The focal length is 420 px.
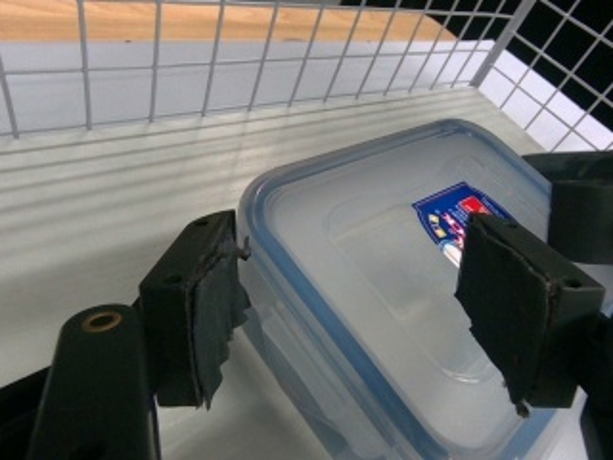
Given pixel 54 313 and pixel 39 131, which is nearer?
pixel 54 313

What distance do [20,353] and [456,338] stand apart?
11.7cm

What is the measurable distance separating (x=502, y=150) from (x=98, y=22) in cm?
23.9

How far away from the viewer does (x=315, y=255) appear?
0.310 feet

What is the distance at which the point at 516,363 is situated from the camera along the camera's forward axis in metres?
0.076

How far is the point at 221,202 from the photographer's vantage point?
0.573 ft

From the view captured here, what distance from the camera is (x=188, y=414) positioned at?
12.1 centimetres

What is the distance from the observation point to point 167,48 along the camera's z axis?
0.247 meters

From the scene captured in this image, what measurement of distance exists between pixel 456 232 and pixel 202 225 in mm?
74

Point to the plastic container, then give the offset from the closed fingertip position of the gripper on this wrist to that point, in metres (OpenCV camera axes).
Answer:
(405, 288), offset (0.015, 0.008, -0.005)

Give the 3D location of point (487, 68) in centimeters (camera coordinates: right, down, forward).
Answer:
(13.8, -12.3, 31.3)

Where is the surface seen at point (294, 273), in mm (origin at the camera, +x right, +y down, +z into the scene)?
(-3, 9, 86)

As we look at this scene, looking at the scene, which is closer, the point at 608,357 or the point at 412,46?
the point at 608,357

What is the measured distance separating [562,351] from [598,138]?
1.254 ft

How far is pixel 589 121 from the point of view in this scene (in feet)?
1.256

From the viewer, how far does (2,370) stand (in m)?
0.114

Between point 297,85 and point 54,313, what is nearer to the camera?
point 54,313

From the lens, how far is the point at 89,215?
15.2 cm
